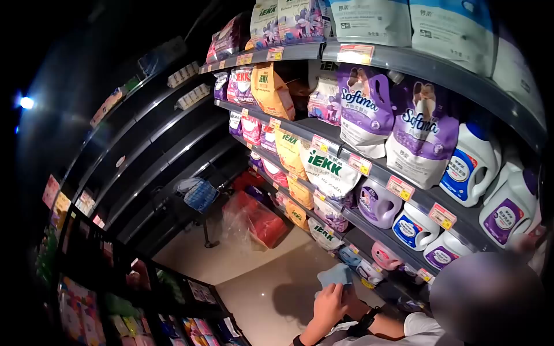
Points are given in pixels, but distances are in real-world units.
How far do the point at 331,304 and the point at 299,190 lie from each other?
2.702ft

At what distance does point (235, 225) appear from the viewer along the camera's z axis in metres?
1.64

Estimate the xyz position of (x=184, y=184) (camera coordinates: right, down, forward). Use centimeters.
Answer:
(-102.5, -1.1, 166.3)

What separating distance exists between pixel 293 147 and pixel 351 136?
0.39 m

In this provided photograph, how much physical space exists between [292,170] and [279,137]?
0.18 m

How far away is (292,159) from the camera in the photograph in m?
0.84

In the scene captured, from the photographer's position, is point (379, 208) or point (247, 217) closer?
point (379, 208)

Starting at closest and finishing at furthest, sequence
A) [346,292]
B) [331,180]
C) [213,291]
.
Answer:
1. [346,292]
2. [331,180]
3. [213,291]

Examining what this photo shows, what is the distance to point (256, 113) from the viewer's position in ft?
2.68

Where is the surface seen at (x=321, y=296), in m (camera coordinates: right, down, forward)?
(0.102, 0.290, 0.389)

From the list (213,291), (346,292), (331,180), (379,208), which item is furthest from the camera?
(213,291)

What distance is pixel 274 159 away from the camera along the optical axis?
1042mm

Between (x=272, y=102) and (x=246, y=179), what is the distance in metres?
1.71

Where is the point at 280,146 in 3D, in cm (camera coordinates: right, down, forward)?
(-1.0, -19.6, 87.4)

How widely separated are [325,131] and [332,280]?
1.595 ft

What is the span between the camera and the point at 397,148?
0.34 metres

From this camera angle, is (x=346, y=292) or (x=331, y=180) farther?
(x=331, y=180)

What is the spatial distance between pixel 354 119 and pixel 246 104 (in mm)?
619

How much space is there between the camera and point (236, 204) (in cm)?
172.0

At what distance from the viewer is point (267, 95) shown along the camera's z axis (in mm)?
580

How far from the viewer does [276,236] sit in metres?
1.66

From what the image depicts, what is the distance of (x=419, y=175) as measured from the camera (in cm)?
31.4
